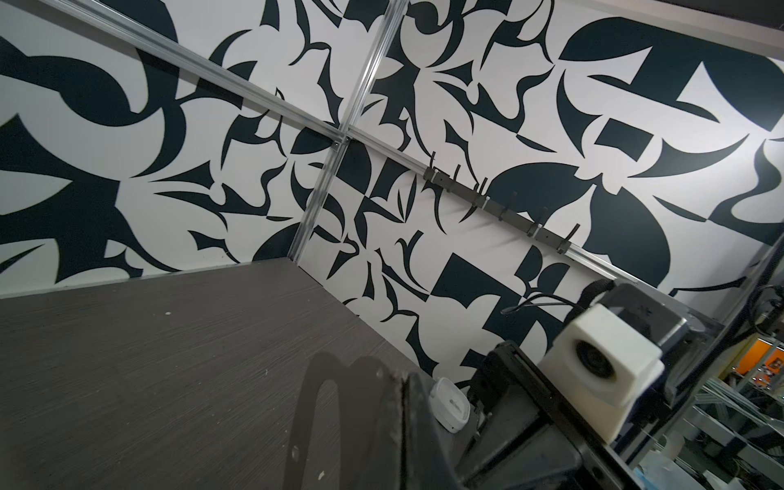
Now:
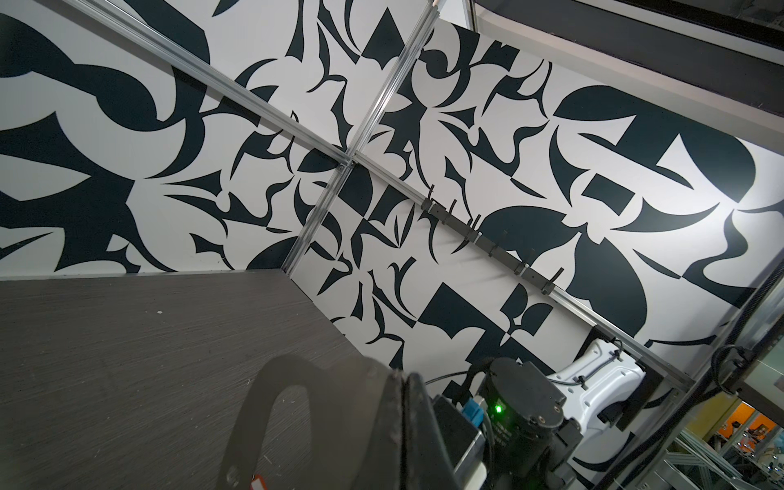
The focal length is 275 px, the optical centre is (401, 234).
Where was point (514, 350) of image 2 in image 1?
[531, 313]
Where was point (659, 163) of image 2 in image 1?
[680, 98]
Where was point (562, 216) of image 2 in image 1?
[575, 169]
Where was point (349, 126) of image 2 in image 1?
[339, 99]
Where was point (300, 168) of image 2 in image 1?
[293, 150]
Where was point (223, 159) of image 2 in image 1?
[210, 149]
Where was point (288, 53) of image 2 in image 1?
[263, 21]
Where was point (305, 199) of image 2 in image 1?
[302, 182]
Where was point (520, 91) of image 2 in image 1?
[520, 36]
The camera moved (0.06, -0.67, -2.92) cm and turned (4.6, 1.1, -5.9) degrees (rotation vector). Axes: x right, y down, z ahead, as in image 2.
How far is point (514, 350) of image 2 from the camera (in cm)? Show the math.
In image 1: (531, 313)
Lens distortion: small
With the camera's turn undone = (531, 313) rotated by (-4.6, -1.1, 5.9) degrees = (518, 350)
Shift in x = 518 - 514 = 4 px, too small to triangulate
Depth ≈ 71.9 cm
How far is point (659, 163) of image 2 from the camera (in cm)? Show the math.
In image 1: (680, 98)
Lens distortion: small, but non-square pixels can throw off triangulation
Depth ≈ 64.7 cm
